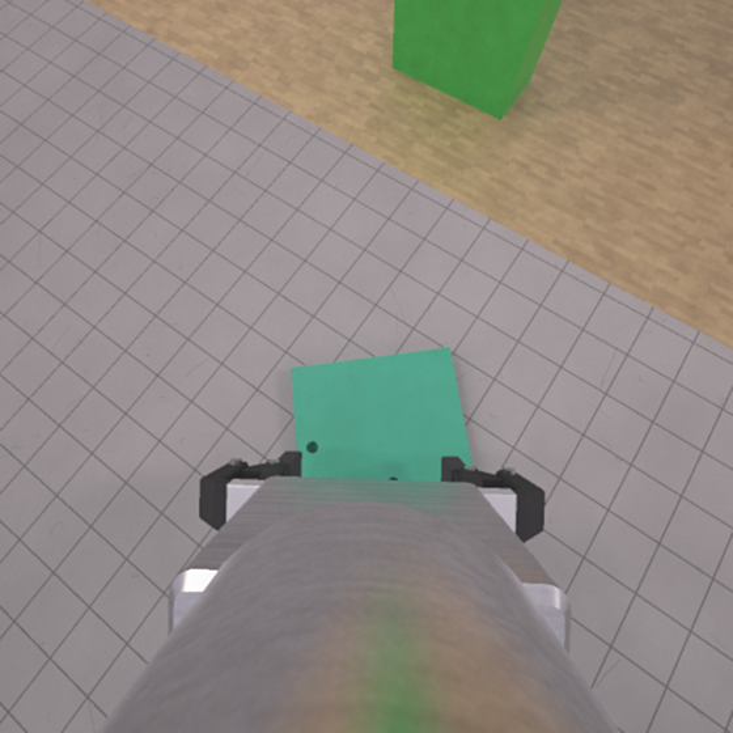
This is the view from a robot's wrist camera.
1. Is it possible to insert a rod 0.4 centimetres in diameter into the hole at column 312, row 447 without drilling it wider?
yes
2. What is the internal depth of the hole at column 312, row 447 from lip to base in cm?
0.6 centimetres
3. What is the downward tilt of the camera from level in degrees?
76 deg
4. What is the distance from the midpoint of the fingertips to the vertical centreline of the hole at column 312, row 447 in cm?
3.3 centimetres
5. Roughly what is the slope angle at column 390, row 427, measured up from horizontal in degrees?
0 deg
